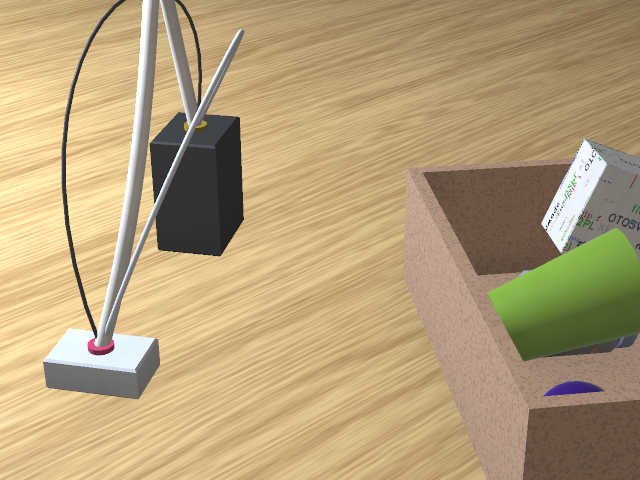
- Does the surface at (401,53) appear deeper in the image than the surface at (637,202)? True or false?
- true
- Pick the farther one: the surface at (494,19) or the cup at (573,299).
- the surface at (494,19)
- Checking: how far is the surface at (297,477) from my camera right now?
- 0.87 m
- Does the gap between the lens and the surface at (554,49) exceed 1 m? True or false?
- true
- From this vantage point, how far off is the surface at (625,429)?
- 0.76 m
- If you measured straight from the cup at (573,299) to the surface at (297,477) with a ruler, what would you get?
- 0.25 m
